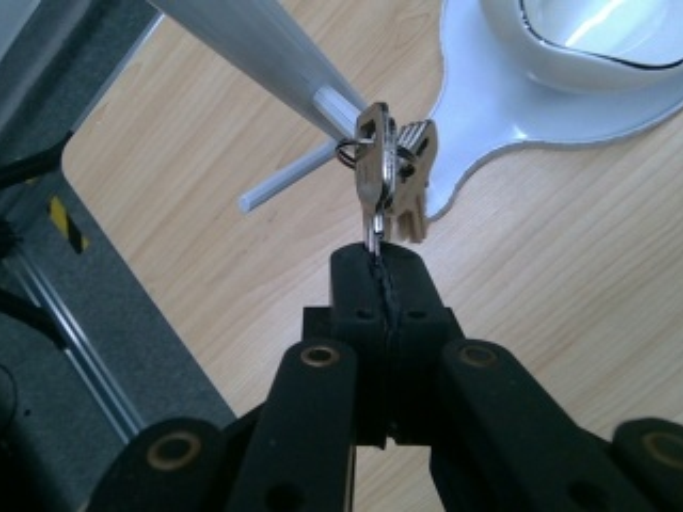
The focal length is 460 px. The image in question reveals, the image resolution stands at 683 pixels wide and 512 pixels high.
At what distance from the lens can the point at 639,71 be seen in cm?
21.8

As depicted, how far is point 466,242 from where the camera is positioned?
12.42 inches

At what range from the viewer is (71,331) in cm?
121.5

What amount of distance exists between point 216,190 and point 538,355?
0.268 meters

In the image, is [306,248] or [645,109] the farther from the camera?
[306,248]

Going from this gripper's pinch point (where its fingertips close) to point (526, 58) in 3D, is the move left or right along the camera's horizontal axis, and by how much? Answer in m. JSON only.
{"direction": "right", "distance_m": 0.091}

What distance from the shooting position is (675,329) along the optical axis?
278mm

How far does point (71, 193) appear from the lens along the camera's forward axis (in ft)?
3.997

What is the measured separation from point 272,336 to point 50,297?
1.161 m

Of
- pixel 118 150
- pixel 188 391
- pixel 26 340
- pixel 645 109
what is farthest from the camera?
pixel 26 340

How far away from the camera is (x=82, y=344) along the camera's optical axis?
120.3cm

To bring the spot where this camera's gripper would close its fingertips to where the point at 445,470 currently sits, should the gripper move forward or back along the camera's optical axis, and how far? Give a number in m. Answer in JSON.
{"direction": "back", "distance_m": 0.039}

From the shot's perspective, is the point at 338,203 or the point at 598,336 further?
the point at 338,203

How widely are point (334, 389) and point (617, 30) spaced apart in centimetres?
31.3

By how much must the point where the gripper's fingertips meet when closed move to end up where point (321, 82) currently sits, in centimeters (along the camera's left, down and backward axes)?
(1.2, -6.2, -3.0)

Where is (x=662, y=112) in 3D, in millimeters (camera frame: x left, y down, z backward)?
(-186, -83, -273)

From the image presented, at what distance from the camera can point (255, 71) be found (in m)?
0.131

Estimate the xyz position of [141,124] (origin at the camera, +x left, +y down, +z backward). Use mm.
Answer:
(177, -116, -404)

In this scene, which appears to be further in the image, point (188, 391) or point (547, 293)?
point (188, 391)

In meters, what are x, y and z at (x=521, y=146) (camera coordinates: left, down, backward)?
(-0.116, -0.071, -0.302)

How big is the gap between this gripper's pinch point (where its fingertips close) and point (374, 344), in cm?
3.4

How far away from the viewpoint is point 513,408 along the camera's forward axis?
61 mm

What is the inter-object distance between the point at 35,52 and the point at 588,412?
1.515m

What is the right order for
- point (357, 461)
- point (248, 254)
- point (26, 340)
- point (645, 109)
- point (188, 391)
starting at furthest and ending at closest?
point (26, 340) > point (188, 391) > point (248, 254) > point (357, 461) > point (645, 109)

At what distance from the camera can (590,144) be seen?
28.7cm

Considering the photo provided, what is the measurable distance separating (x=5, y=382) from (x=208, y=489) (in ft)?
5.276

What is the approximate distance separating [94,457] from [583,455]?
1.410m
